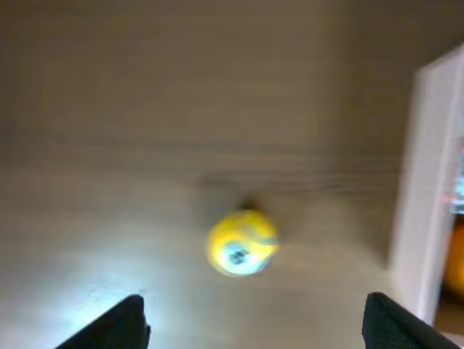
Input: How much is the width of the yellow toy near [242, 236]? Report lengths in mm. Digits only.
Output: 63
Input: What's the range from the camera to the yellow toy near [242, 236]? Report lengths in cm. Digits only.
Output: 29.0
